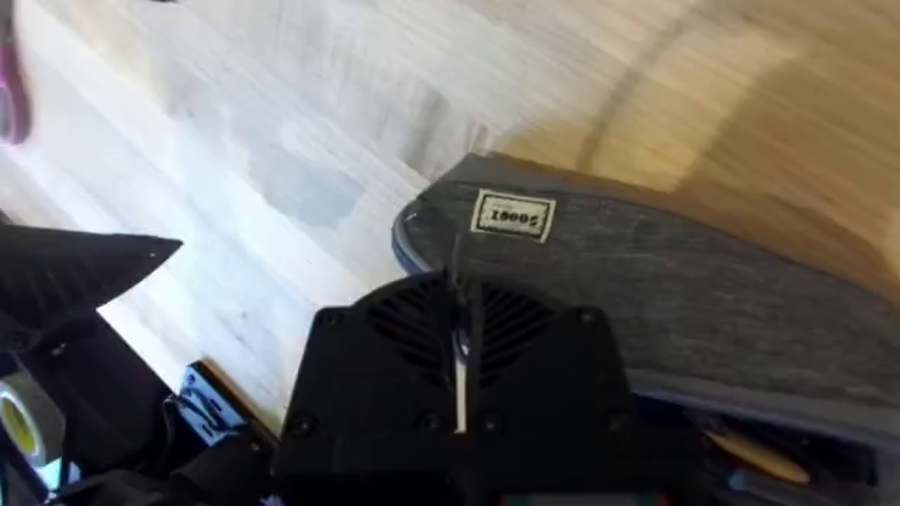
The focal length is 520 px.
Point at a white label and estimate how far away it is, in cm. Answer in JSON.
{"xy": [516, 215], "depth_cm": 22.8}
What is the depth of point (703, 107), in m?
0.222
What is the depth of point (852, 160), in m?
0.202
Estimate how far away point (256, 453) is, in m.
0.434
